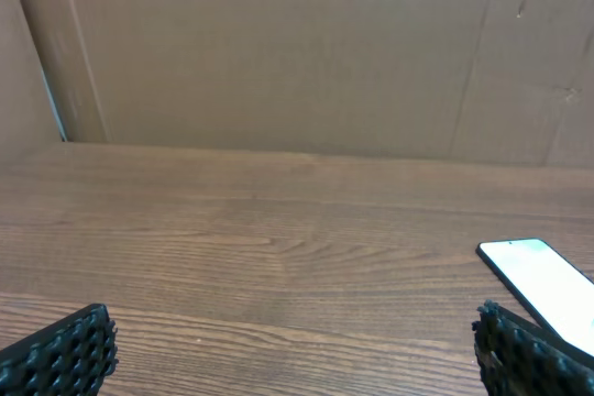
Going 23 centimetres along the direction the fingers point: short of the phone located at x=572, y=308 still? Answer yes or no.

No.

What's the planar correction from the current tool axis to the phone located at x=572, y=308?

The gripper should go 24.7 centimetres right and 14.6 centimetres down.

